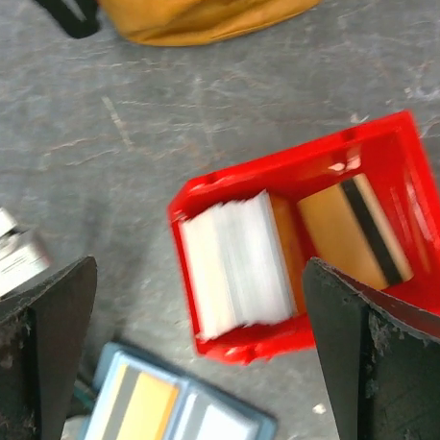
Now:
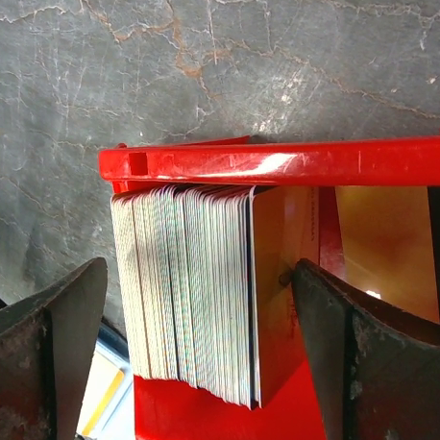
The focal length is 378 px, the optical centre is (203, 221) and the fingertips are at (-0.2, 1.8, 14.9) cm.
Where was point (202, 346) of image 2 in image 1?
[252, 292]
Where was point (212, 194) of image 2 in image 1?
[242, 199]
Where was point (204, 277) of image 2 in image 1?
[247, 249]
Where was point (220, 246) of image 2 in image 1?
[253, 227]
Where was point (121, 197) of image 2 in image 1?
[188, 219]
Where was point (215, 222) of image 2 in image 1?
[247, 214]
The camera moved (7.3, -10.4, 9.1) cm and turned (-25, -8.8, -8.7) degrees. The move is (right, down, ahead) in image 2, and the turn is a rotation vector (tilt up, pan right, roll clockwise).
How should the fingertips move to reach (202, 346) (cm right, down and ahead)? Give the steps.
In image 1: (252, 292)
Lens distortion: small
With the camera's turn undone = (252, 292) rotated by (25, 8.8, 8.7) degrees = (315, 136)
Disparity in y = 136 − 346 = -210 px
Pixels from centre = 136 − 221 = -85 px
Depth = (focal length × move down − pixels from centre × move ahead) / disparity = (378 × (-10.4) − (-85) × 9.1) / (-210) = (-3931.2 − (-773.5)) / (-210) = -3157.7 / (-210) = 15.0 cm
Right of the camera = (x − centre x) × depth / focal length = (202 − 203) × 15.0 / 378 = 0.0 cm
Down from the camera = (y − centre y) × depth / focal length = (346 − 221) × 15.0 / 378 = 5.0 cm
Offset = (right, down, depth) − fingertips = (0.0, 5.0, 15.0) − (-0.2, 1.8, 14.9) = (0.2, 3.2, 0.1) cm
Between the fingers? no
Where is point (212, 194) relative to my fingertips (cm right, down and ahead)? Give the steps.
In image 1: (242, 199)
Lens distortion: small
With the camera's turn undone = (242, 199) rotated by (25, 8.8, 8.7) degrees = (330, 27)
Disparity in y = 27 − 194 = -167 px
Pixels from centre = 27 − 221 = -194 px
Depth = (focal length × move down − pixels from centre × move ahead) / disparity = (378 × (-10.4) − (-194) × 9.1) / (-167) = (-3931.2 − (-1765.4)) / (-167) = -2165.8 / (-167) = 13.0 cm
Right of the camera = (x − centre x) × depth / focal length = (212 − 203) × 13.0 / 378 = 0.3 cm
Down from the camera = (y − centre y) × depth / focal length = (194 − 221) × 13.0 / 378 = -0.9 cm
Offset = (right, down, depth) − fingertips = (0.3, -0.9, 13.0) − (-0.2, 1.8, 14.9) = (0.5, -2.7, -1.9) cm
Between the fingers? no
